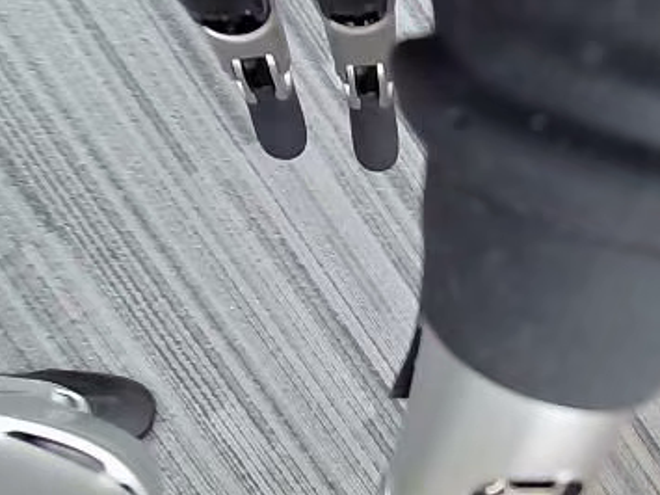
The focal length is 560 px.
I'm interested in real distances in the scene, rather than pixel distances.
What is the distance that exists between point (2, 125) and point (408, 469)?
0.595m

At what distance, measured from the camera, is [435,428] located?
0.264 ft

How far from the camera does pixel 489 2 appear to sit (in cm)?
4.8

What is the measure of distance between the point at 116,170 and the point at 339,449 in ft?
1.146

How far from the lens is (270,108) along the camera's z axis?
0.174m

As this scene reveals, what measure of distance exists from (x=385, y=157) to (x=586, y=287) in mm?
152

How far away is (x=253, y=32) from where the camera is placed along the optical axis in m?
0.141

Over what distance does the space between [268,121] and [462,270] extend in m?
0.131

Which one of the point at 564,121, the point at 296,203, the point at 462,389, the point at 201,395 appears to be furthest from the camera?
the point at 296,203

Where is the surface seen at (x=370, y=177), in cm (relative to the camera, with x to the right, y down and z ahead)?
(4.9, -8.0, 64.9)

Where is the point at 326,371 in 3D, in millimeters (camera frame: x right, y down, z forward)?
(-2, 129, 594)

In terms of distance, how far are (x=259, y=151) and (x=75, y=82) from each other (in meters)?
0.176

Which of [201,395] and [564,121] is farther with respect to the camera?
[201,395]

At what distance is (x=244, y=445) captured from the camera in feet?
1.851

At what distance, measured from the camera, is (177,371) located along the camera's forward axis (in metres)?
0.567

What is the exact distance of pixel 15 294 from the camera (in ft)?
1.820

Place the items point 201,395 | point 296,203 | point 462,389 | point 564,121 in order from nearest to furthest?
point 564,121, point 462,389, point 201,395, point 296,203

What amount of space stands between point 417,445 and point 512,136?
0.183 feet

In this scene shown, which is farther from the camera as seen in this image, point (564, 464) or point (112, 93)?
point (112, 93)

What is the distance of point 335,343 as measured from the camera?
601 mm

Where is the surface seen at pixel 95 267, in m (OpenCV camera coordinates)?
(-0.209, 0.019, 0.572)

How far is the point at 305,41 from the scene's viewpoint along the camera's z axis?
667 mm

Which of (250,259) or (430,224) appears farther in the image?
(250,259)
